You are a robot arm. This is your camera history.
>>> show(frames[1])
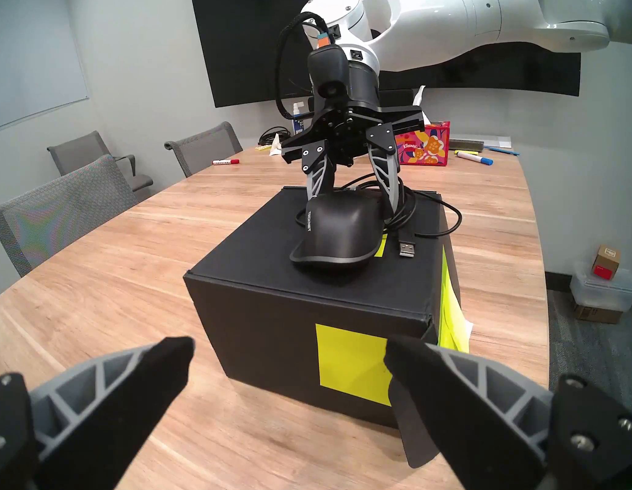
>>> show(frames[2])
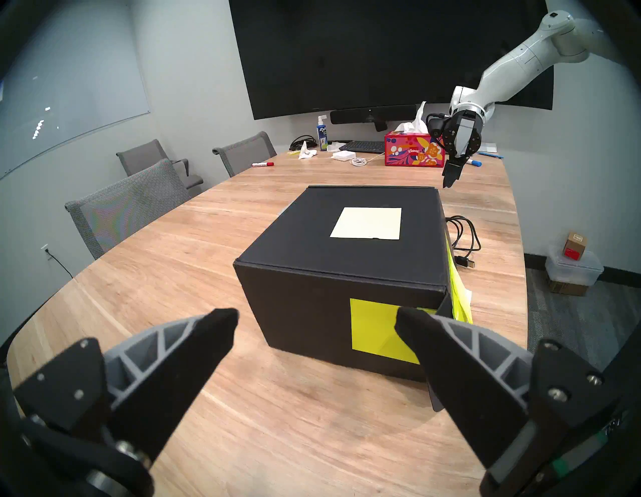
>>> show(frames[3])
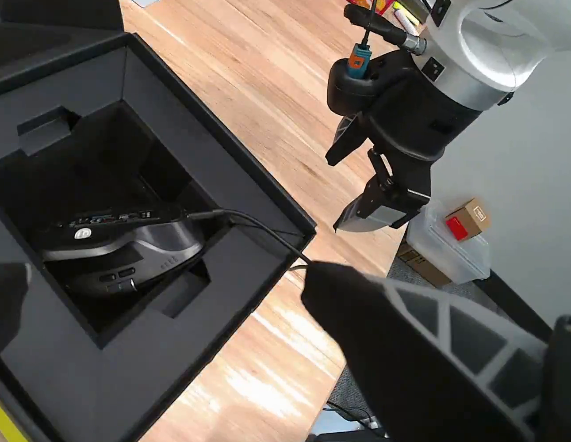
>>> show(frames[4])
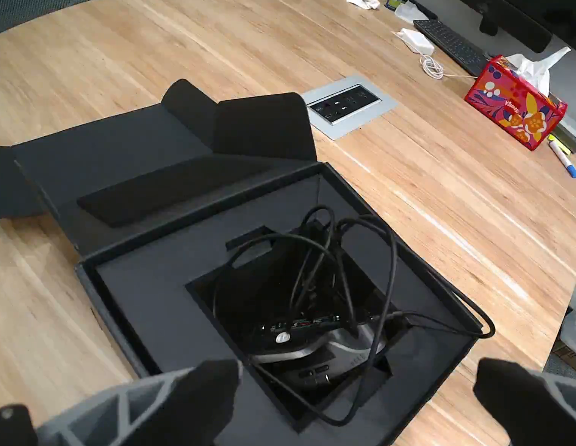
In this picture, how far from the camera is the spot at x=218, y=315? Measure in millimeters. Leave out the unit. 286
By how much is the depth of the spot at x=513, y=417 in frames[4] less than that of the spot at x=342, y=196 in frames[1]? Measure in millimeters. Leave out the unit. 187
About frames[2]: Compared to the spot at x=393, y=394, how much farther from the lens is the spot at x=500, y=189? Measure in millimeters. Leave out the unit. 406
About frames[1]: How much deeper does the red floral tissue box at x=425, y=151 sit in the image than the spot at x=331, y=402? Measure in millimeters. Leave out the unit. 648
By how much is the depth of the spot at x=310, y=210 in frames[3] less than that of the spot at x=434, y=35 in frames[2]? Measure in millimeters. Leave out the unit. 345
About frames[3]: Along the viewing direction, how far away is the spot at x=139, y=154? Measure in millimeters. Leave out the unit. 303
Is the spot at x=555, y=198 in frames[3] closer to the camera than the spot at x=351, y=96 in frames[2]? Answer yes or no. no
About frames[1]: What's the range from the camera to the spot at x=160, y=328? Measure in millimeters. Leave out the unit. 415
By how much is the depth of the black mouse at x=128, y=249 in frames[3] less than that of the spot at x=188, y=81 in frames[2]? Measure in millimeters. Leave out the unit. 1516
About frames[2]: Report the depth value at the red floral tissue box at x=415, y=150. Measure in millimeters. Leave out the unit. 894
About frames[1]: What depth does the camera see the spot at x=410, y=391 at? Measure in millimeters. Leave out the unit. 96
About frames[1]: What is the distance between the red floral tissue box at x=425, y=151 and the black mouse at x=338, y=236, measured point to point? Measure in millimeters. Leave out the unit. 819
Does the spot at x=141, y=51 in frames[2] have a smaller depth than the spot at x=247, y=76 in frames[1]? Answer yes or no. no
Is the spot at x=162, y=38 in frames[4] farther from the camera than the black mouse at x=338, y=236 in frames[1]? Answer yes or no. yes
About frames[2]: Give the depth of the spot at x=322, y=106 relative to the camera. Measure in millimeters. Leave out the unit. 1324
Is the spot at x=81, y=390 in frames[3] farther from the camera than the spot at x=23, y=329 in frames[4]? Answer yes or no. no
